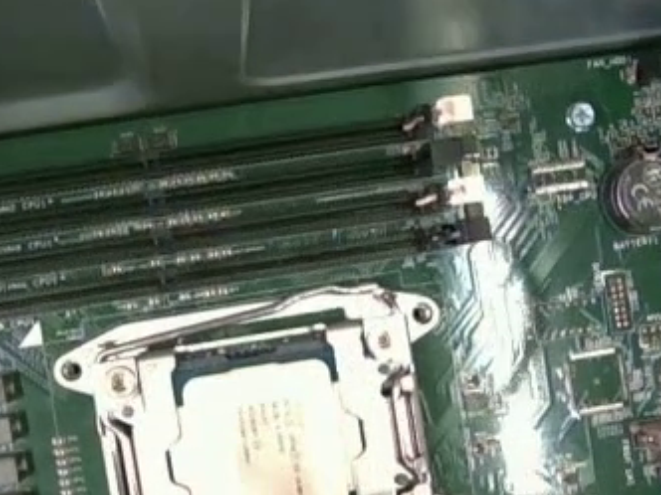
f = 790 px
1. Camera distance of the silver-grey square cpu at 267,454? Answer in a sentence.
Measured from the camera, the silver-grey square cpu at 267,454 is 19.8 centimeters away.
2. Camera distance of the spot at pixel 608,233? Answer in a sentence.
Measured from the camera, the spot at pixel 608,233 is 22.3 centimeters away.
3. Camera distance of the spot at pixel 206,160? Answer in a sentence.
Measured from the camera, the spot at pixel 206,160 is 20.9 centimeters away.
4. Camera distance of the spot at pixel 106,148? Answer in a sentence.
Measured from the camera, the spot at pixel 106,148 is 20.8 centimeters away.
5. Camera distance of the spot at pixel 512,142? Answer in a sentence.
Measured from the camera, the spot at pixel 512,142 is 22.2 centimeters away.
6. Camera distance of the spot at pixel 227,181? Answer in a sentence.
Measured from the camera, the spot at pixel 227,181 is 20.9 centimeters away.
